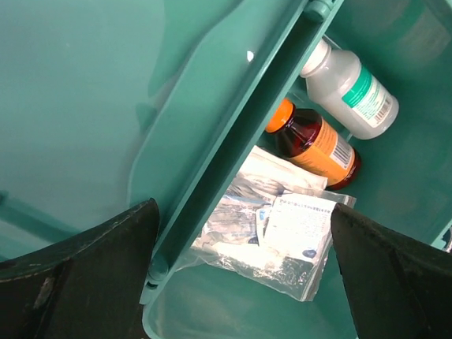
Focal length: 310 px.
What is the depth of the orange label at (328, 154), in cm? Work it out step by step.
Real size ≈ 3.5 cm
Endpoints: (314, 172), (342, 139)
Size in the image = √((342 − 314)² + (172 − 139)²) = 43 px
Depth = focal length × real size / size in the image = 310 × 3.5 / 43 = 25.2 cm
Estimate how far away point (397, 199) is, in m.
0.227
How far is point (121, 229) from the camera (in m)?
0.105
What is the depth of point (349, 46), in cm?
22.6
